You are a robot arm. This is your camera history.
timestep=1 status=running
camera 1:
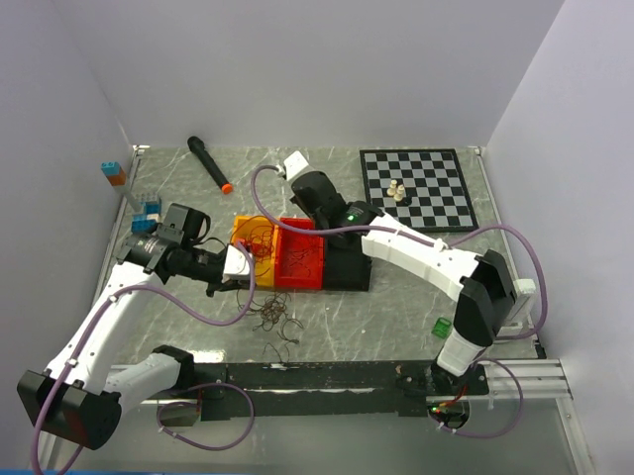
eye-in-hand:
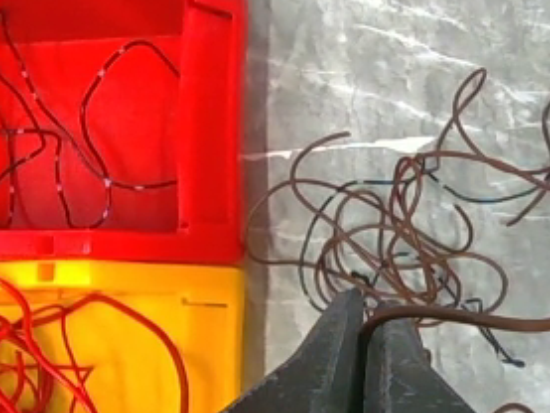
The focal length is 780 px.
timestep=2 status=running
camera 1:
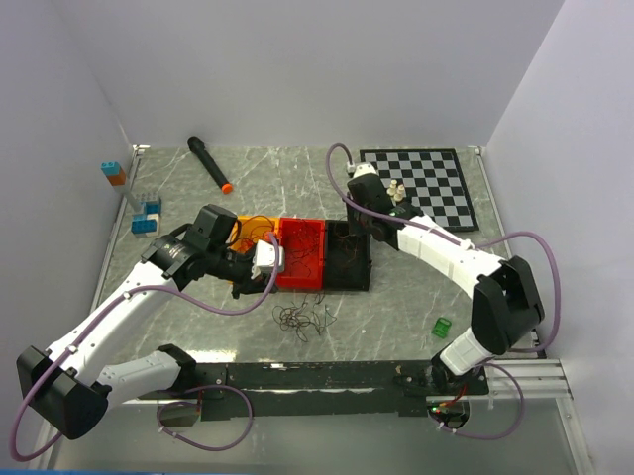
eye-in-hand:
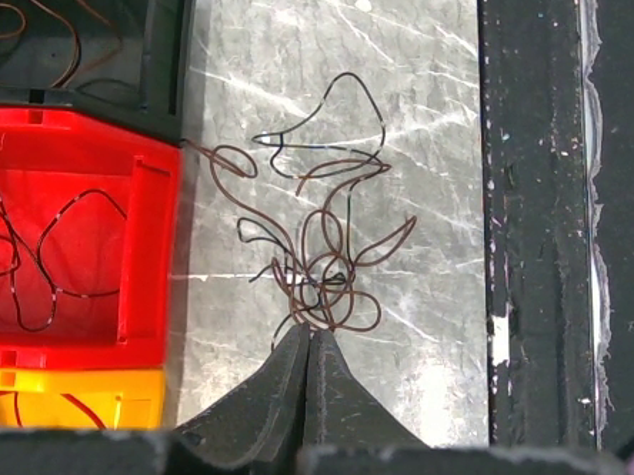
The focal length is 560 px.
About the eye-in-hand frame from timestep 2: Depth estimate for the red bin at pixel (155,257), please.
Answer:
Somewhere near 11.8 inches.
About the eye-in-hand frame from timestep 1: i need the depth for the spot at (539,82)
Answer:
It's 13.2 inches away.
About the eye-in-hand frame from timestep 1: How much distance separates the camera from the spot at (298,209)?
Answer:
Somewhere near 14.0 inches.
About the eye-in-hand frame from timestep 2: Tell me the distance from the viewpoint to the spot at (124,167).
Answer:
Roughly 12.7 inches from the viewpoint.
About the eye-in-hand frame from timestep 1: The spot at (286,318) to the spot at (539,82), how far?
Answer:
approx 6.1 inches
